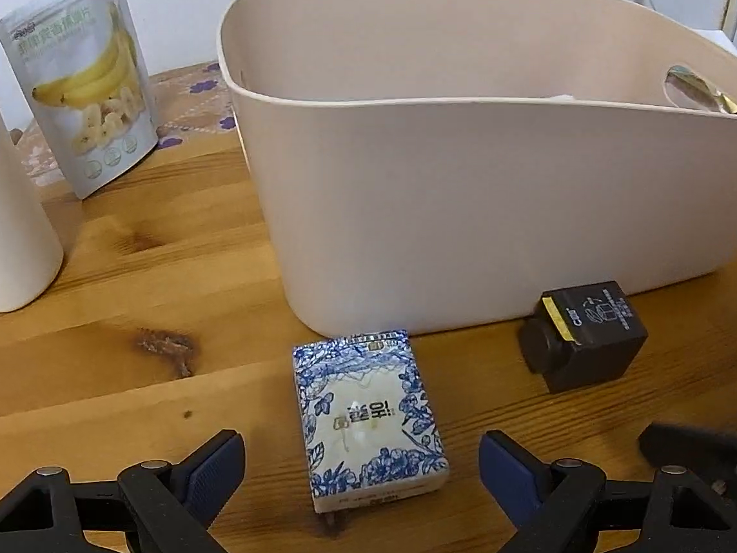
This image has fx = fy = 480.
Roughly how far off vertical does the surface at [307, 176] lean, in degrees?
4 deg
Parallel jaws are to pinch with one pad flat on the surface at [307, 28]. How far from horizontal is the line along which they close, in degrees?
4 deg
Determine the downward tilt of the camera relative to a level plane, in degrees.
45 deg
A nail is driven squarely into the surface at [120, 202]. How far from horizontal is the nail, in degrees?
90 deg
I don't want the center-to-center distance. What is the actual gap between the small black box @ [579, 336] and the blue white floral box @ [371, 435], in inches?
2.0 in
